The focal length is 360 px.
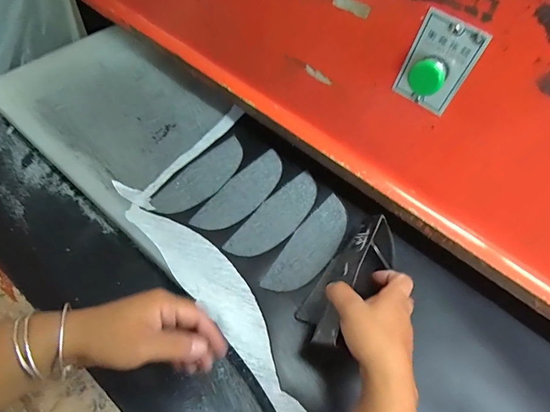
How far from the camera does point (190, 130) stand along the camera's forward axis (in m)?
0.586

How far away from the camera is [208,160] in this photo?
0.560 m

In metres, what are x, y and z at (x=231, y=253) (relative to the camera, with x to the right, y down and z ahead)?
(-0.059, 0.064, 0.485)

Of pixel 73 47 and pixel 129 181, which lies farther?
pixel 73 47

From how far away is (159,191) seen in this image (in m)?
0.517

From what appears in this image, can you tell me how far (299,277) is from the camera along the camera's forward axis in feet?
1.563

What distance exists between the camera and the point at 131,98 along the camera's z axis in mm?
603

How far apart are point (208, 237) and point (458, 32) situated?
36.4cm

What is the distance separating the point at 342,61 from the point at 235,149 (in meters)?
0.451

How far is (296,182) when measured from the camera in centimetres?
55.6

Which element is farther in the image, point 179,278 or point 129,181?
point 129,181

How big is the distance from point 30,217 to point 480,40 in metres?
0.579

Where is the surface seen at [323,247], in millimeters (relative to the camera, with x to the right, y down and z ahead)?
(68, 58, 505)

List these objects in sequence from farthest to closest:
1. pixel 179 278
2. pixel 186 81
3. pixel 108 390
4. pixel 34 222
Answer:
pixel 186 81
pixel 34 222
pixel 179 278
pixel 108 390

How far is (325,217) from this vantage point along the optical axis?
1.742 feet

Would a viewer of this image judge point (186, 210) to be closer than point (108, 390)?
No

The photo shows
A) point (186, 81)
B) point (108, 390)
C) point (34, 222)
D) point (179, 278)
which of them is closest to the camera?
point (108, 390)

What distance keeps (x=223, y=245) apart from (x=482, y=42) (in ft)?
1.189

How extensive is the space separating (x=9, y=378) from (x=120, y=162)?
313 millimetres

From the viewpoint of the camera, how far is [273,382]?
40.8 cm

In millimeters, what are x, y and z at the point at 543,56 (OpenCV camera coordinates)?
(219, -122, 297)

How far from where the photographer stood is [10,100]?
562 mm

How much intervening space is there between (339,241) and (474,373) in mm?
226
